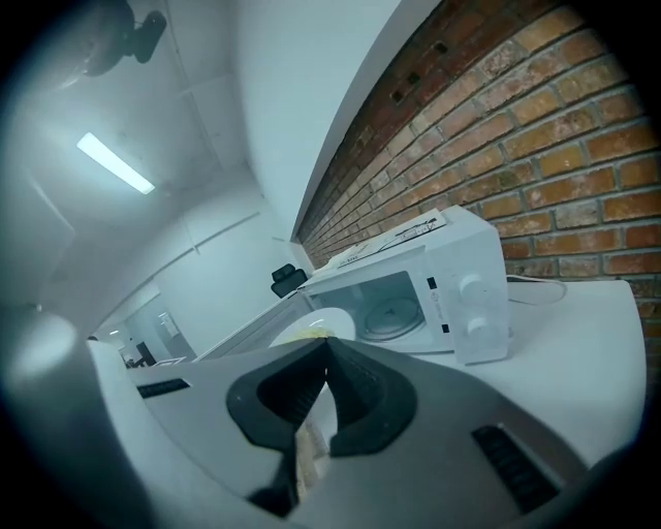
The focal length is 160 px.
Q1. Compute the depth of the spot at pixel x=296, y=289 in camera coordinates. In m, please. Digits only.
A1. 0.428

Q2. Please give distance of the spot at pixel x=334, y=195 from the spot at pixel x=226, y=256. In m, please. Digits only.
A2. 2.207

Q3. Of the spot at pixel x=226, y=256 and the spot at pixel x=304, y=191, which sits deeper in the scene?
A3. spot at pixel x=226, y=256

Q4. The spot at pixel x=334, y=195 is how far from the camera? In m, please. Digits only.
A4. 0.921

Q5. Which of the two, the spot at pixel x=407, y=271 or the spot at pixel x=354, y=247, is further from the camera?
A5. spot at pixel x=354, y=247

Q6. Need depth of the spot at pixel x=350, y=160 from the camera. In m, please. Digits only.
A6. 0.634

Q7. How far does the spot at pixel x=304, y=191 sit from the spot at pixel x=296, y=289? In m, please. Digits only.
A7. 0.715

